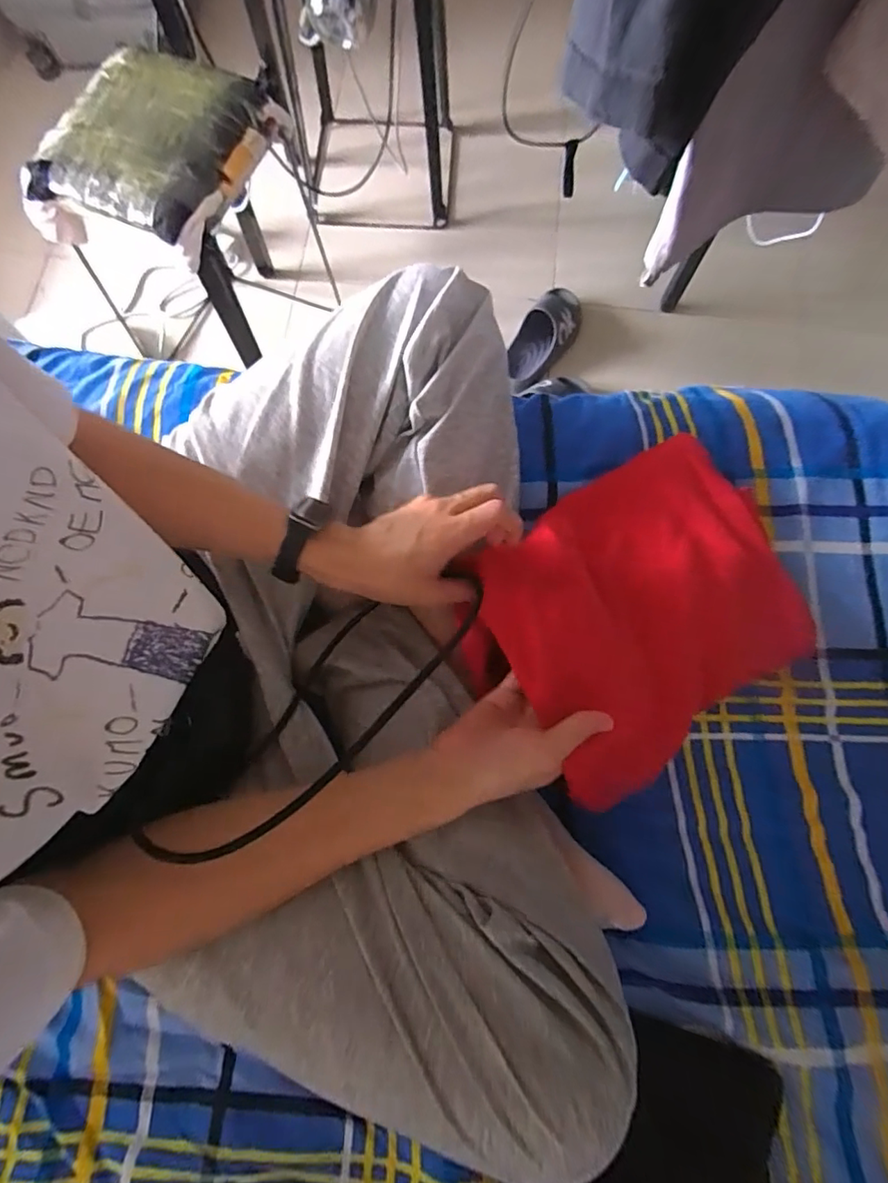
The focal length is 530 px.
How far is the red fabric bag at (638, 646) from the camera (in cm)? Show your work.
Endpoints: (475, 690), (731, 483)
True size ≈ 27.6 cm
Size in the image = √((731 - 475)² + (690 - 483)²) = 329 px
Distance from the camera = focal length · true size / size in the image = 530 · 27.6 / 329 = 44.5 cm
